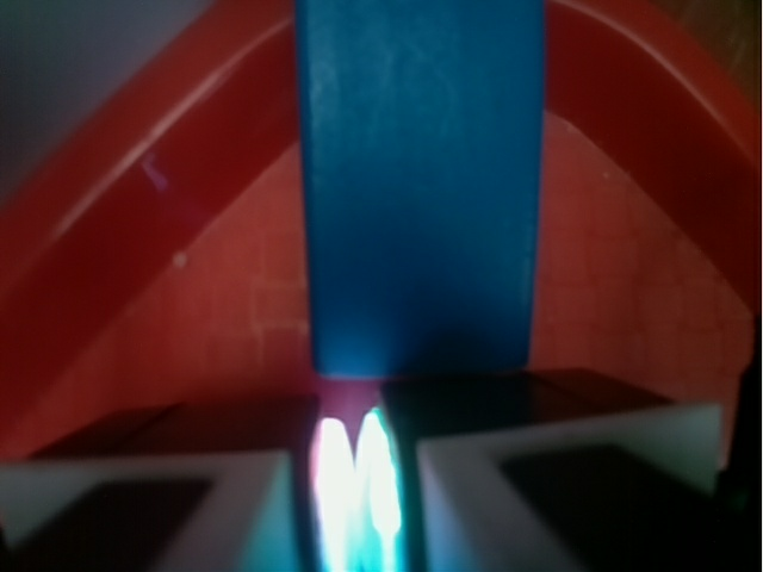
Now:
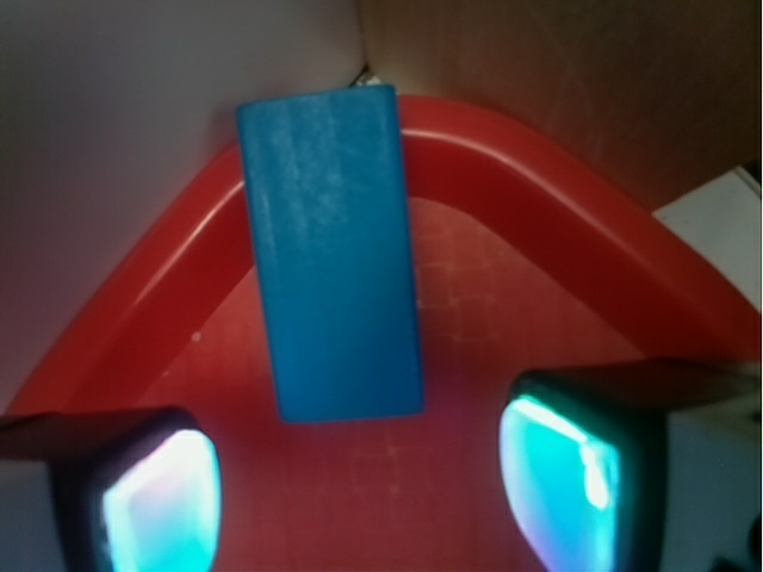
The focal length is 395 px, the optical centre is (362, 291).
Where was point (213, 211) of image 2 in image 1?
[235, 56]
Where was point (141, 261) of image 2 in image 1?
[109, 123]
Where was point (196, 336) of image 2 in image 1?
[179, 259]
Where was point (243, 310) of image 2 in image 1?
[255, 226]
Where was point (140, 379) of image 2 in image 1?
[91, 315]
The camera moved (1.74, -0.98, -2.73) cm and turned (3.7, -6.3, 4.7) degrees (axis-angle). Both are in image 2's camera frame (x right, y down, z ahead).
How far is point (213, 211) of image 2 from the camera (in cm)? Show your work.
In image 1: (235, 56)
Lens distortion: too large to triangulate
Depth ≈ 8.1 cm
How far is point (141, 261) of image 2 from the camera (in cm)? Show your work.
In image 1: (109, 123)
Lens distortion: too large to triangulate
Depth ≈ 8.1 cm
